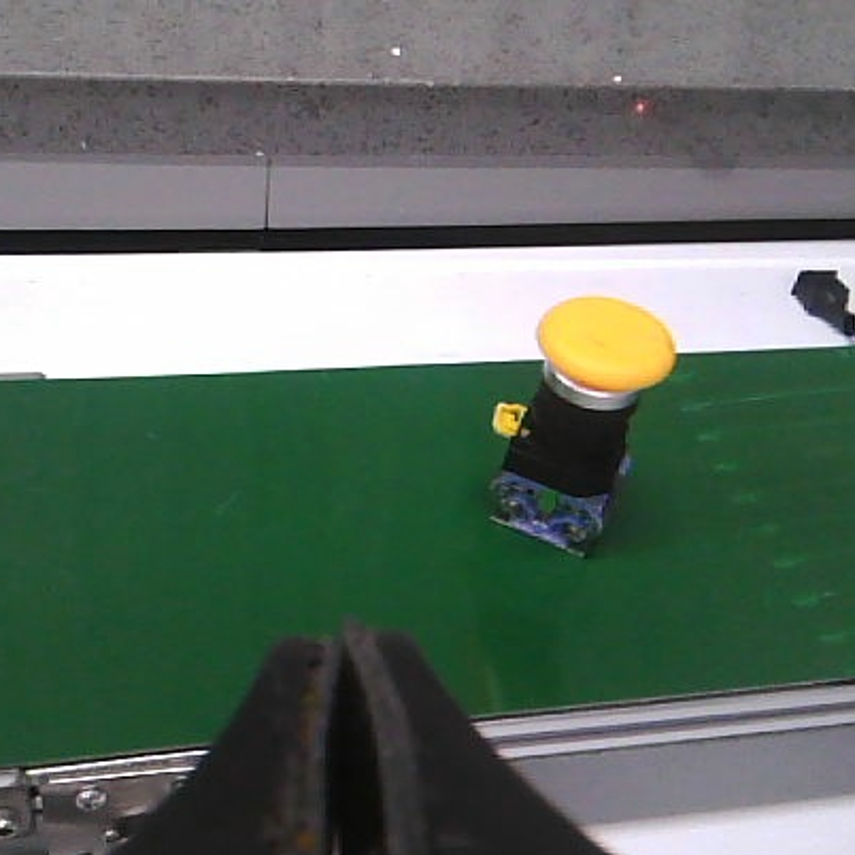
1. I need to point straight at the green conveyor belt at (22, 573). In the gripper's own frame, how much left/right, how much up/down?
0.090 m to the left, 0.067 m down
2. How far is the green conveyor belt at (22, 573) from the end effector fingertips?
approx. 0.217 m
